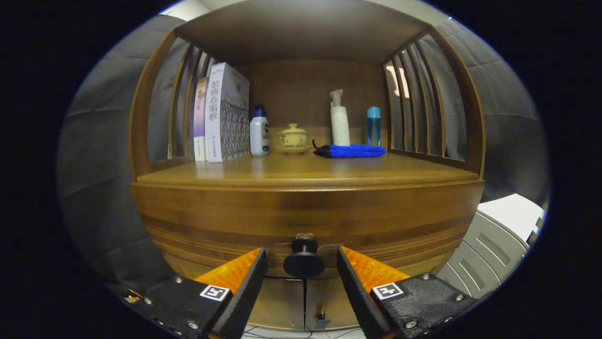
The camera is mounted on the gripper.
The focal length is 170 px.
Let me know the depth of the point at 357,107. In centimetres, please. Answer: Roughly 48.0 cm.
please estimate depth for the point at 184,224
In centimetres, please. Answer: Roughly 16.0 cm.
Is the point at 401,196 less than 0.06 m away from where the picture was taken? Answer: No.
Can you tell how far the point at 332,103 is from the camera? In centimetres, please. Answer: Roughly 42.1 cm.
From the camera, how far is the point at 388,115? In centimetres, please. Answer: Roughly 46.7 cm.
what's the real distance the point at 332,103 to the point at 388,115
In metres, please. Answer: Roughly 0.199 m.
